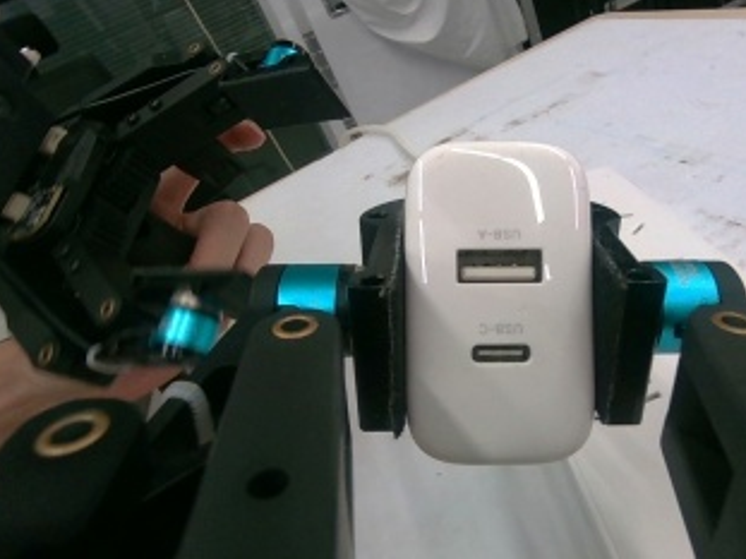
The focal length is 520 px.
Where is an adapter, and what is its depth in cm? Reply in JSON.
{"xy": [497, 224], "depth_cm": 9.8}
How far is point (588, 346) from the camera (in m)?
0.097
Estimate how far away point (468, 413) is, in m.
0.097
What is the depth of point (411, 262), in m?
0.098
